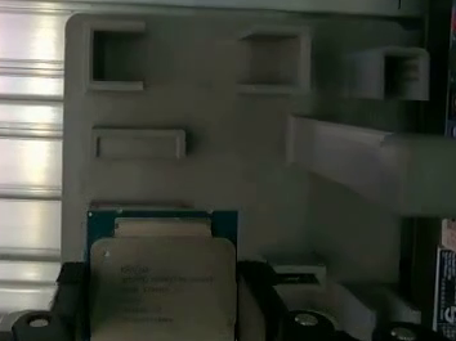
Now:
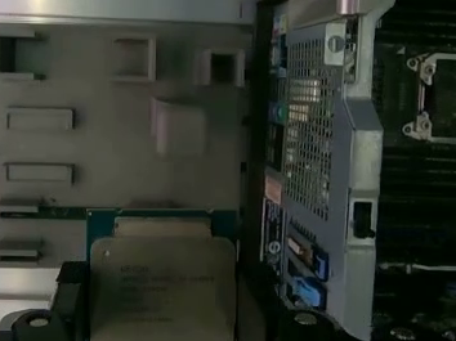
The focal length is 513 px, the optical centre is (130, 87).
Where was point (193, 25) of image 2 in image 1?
[337, 17]
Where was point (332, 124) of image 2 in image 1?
out of view
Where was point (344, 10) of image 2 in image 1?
out of view
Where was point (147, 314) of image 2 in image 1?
moved
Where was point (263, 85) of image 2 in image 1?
[438, 97]
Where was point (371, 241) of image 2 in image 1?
out of view
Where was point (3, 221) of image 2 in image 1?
hidden
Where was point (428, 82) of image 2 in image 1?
out of view
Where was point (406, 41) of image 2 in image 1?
out of view
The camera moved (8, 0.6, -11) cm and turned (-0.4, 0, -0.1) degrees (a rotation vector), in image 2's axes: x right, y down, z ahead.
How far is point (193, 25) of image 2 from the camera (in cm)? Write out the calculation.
Match in image 1: (337, 17)
Lens distortion: small
Without the rotation = (337, 17) rotated by (0.4, 0, 0.1) degrees = (337, 14)
Parallax in x = 337 - 193 = 144 px
Pixels from centre = 337 - 130 = 207 px
Depth = (focal length × move right - pixels from centre × move ahead) / parallax = (513 × 8 - 207 × (-11)) / 144 = (4104 - (-2277)) / 144 = 6381 / 144 = 44.3 cm
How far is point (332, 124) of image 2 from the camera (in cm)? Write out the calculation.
Match in image 1: out of view, so can't triangulate
Depth ≈ 30.0 cm
